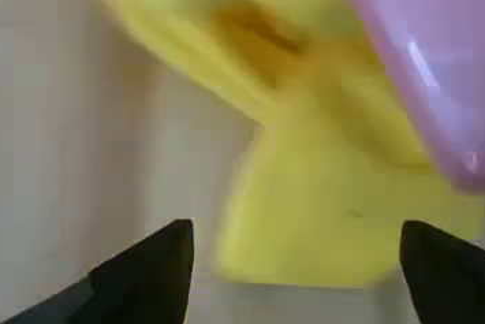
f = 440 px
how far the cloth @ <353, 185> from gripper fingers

7.7 cm

